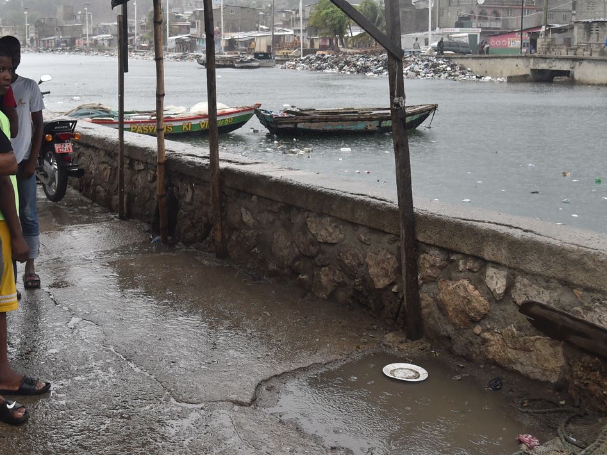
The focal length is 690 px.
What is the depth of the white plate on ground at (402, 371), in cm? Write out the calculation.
Edge pixels: (382, 367), (427, 377)
Physical size: about 24.2 cm
Size in pixels = sqrt((427 - 382)^2 + (377 - 367)^2) = 46 px
Depth = focal length * physical size / size in pixels = 690 * 24.2 / 46 = 363.0 cm
